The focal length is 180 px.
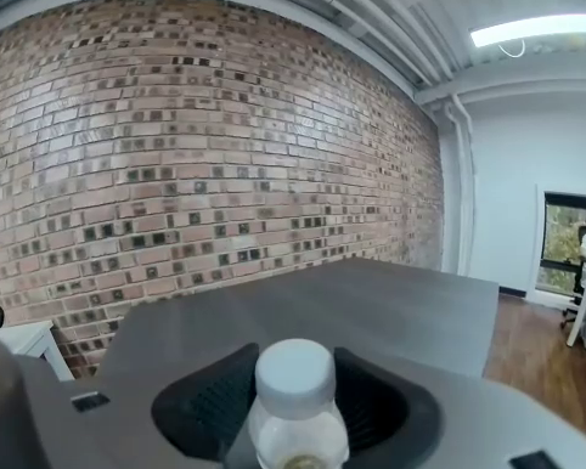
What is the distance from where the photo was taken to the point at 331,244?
1.038 m

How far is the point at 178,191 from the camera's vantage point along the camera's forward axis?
2.079 ft

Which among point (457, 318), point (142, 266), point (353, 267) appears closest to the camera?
point (457, 318)

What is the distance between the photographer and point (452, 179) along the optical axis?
78.17 inches

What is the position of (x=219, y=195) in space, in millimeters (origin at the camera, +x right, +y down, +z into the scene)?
(-297, -164, 717)

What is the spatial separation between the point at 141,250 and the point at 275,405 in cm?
74.7

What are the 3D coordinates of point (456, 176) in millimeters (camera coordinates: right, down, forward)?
(2166, -839, 1940)

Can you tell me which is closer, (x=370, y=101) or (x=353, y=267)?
(x=353, y=267)

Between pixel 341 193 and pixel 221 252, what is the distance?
736 millimetres

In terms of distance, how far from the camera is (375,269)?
0.826 m

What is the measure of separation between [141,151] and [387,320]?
971 mm

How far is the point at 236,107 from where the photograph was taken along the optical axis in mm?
730

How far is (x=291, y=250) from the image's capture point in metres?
0.900

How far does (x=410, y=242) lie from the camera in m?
1.580

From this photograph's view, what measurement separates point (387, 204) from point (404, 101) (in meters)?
1.235

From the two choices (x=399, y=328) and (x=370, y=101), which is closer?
(x=399, y=328)

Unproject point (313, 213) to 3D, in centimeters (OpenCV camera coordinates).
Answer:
(10.5, -11.3, 96.1)

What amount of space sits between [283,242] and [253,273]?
208mm

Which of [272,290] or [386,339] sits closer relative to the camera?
[386,339]

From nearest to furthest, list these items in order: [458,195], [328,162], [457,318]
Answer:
1. [457,318]
2. [328,162]
3. [458,195]

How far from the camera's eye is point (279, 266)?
86.7cm

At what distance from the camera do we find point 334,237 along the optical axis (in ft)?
3.449

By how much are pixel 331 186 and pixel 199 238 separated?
731 millimetres
